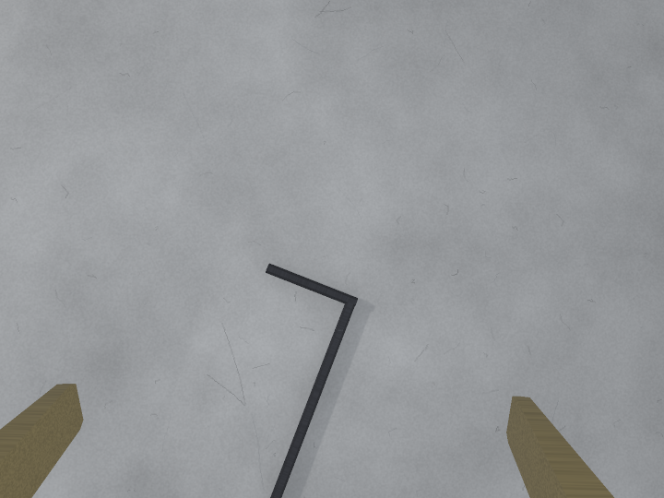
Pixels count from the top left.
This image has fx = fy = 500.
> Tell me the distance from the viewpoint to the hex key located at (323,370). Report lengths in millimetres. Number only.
156
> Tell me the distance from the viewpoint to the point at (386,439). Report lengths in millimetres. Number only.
158
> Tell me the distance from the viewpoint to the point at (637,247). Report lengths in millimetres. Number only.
168
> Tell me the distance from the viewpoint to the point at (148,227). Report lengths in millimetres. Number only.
160
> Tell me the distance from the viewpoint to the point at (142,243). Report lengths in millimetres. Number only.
159
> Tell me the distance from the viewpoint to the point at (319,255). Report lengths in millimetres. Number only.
162
